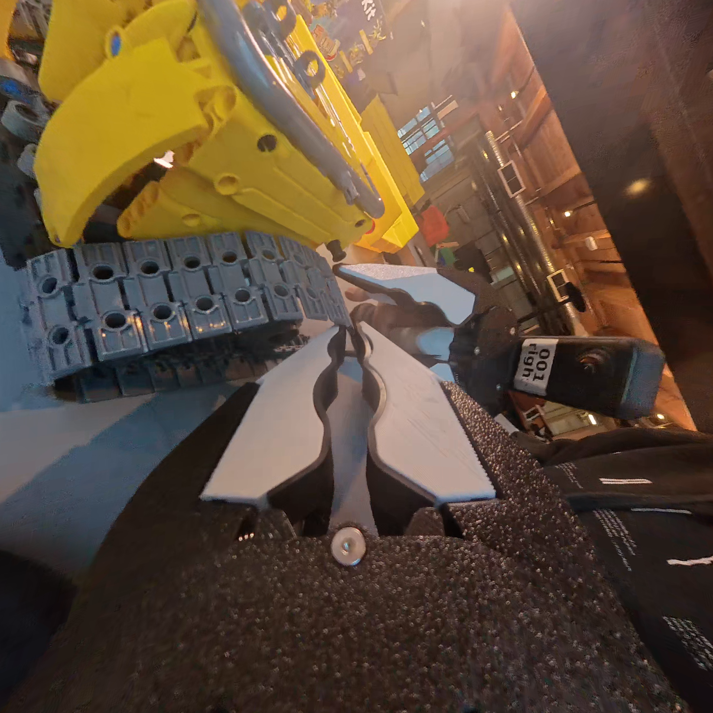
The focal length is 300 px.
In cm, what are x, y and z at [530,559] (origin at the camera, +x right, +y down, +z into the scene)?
(3.1, 3.7, 5.4)

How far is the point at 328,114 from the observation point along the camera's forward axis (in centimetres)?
10.3

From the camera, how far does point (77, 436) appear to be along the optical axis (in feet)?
0.339

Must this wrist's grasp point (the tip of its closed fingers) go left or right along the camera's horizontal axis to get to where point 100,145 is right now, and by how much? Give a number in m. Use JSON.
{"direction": "left", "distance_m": 0.058}

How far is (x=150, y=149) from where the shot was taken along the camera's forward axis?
6.8 cm

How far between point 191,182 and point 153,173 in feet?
0.054

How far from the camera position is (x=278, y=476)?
2.65 inches

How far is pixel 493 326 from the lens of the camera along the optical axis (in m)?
0.213

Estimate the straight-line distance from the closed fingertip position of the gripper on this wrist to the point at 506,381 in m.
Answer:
0.146

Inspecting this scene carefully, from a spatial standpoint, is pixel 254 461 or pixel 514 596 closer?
pixel 514 596

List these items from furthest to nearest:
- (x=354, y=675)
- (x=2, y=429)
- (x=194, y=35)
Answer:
(x=2, y=429) → (x=194, y=35) → (x=354, y=675)

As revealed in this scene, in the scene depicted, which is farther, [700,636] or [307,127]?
[700,636]

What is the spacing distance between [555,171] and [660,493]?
6.262 meters

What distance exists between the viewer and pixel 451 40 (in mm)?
3722

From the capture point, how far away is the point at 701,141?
8.664 feet

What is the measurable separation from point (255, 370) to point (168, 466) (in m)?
0.122

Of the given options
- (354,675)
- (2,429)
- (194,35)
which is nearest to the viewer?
(354,675)

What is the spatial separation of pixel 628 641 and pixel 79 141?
14.2 centimetres

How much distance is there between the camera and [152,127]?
66 millimetres

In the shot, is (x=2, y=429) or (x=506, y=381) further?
(x=506, y=381)

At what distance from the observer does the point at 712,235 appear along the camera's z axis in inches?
110.26

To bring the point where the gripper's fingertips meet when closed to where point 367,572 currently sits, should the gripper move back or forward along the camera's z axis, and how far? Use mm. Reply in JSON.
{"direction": "back", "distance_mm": 103}

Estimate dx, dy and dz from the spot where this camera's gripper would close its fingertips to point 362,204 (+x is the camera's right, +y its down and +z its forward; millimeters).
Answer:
(2, -47, -33)

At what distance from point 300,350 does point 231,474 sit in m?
0.053

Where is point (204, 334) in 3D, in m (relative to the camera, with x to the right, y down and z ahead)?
(-0.048, -0.007, 0.094)

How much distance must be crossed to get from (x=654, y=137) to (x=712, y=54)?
558 mm

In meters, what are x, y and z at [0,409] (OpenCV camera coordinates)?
(-0.108, 0.016, 0.091)
